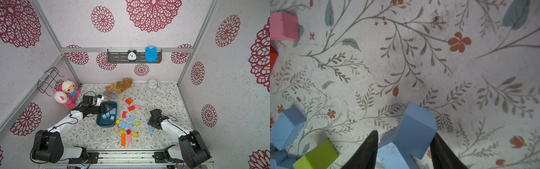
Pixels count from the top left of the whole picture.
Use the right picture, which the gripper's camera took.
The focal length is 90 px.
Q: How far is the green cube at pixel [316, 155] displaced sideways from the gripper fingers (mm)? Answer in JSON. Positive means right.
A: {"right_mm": -114}
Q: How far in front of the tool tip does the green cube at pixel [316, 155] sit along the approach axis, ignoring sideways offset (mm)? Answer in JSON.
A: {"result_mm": 7}
